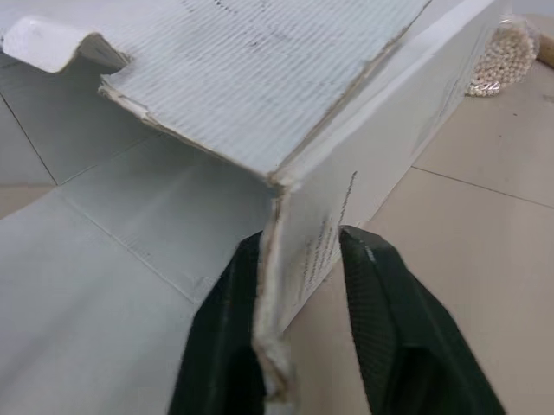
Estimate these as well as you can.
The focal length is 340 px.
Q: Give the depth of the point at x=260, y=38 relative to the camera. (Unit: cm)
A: ~8.7 cm.
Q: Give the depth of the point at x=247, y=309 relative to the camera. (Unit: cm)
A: ~6.3 cm.
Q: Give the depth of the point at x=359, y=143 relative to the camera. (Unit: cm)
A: ~8.0 cm.
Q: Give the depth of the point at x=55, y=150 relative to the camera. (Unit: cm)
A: ~17.9 cm.
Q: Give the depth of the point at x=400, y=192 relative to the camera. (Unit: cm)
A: ~18.9 cm.
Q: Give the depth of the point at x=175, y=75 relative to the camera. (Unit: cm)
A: ~8.0 cm.
